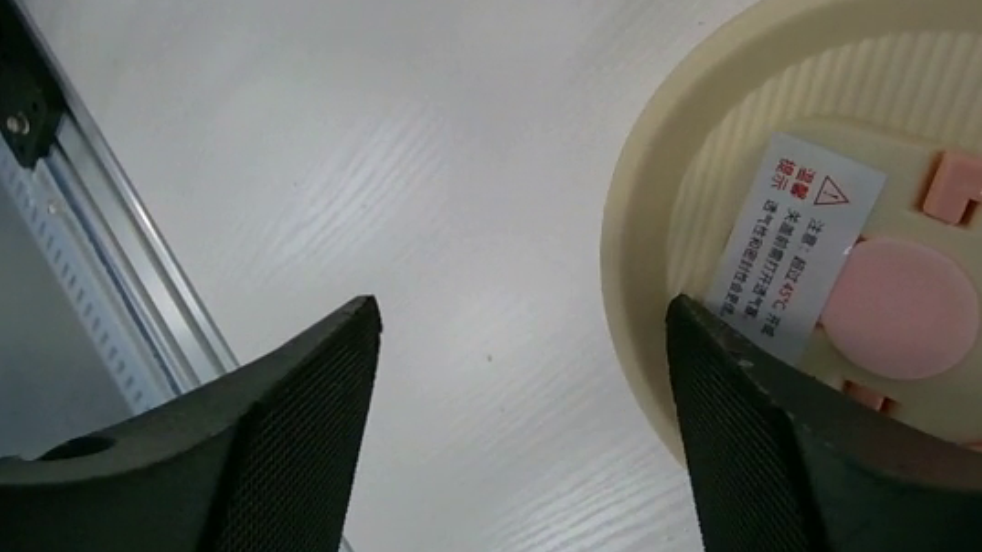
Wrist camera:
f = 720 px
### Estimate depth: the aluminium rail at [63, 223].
approximately 44.7 centimeters

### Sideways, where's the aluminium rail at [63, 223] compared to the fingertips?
left: 29.4 centimeters

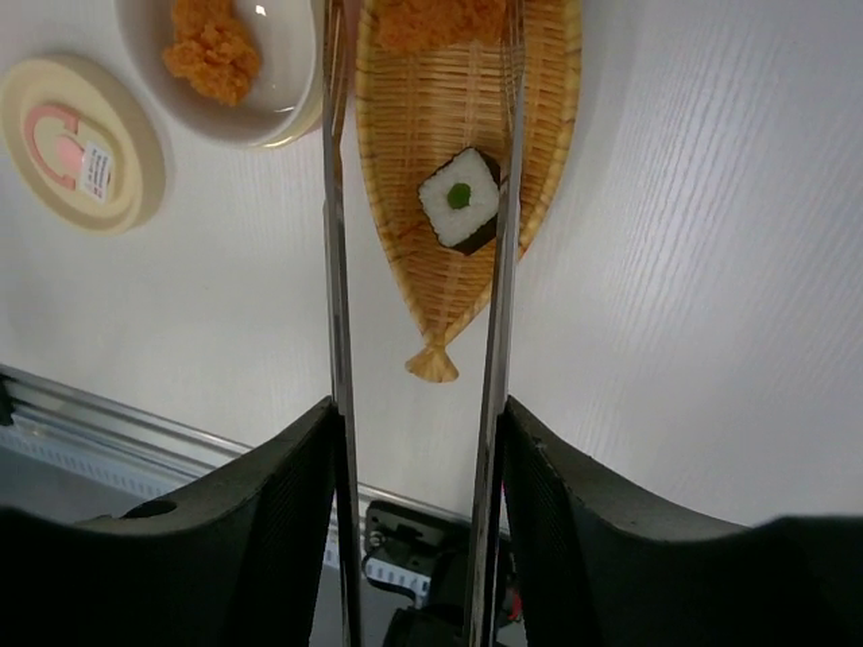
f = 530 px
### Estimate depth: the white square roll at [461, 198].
approximately 26.8 centimeters

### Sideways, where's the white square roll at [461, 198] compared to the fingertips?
right: 2.0 centimeters

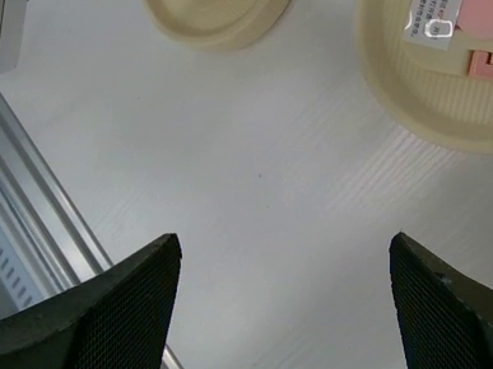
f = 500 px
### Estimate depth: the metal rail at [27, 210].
approximately 44.5 centimeters

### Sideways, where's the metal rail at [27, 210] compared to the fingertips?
left: 23.5 centimeters

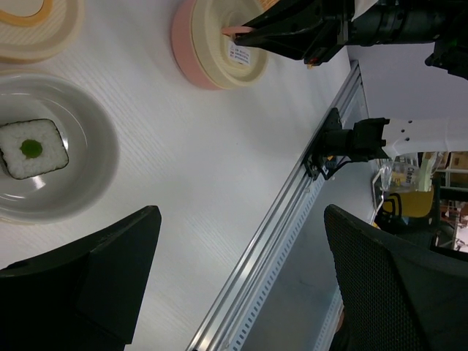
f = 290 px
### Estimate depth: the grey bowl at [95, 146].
approximately 25.8 centimeters

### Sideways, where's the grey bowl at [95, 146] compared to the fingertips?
left: 13.1 centimeters

